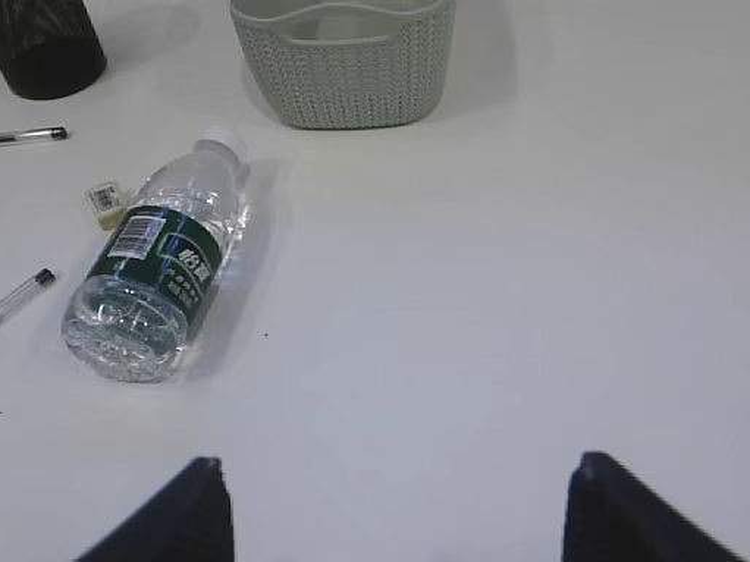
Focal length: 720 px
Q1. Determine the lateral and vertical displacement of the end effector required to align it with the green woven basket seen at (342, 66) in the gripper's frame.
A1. That's 0.026 m left and 0.030 m up.

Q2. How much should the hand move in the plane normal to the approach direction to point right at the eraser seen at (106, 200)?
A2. You'd move 0.184 m left and 0.051 m down.

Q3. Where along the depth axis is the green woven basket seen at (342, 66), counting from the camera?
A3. Maybe 0.477 m.

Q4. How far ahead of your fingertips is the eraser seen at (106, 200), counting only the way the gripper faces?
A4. Estimated 0.377 m.

